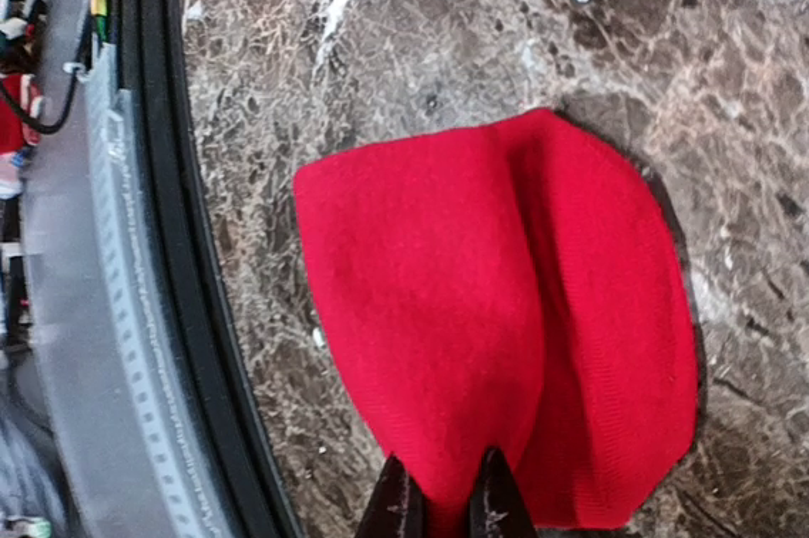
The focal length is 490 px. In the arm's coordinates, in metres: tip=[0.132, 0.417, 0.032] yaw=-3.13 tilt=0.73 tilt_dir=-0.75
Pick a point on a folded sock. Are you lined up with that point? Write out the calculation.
Folded sock: at (499, 332)
Spot straight below the gripper: (448, 478)
Offset right in the picture ≈ 0.008 m
Offset up in the picture ≈ 0.027 m
Picture right, in the arm's axes = (cos(yaw), sin(yaw)) = (cos(-3.13), sin(-3.13)) = (-1.000, -0.012)
Picture up, in the arm's axes = (-sin(yaw), cos(yaw)) = (0.012, -1.000)
Move = offset right · picture right + offset up · picture up = 0.008 · (-1.000, -0.012) + 0.027 · (0.012, -1.000) = (-0.008, -0.027) m
Goal = tip + move = (0.132, 0.417) + (-0.008, -0.027) = (0.124, 0.390) m
Distance to move = √((-0.008)² + (-0.027)²) = 0.028 m
Lined up (within 0.02 m)? 0.028 ≥ 0.02, so no
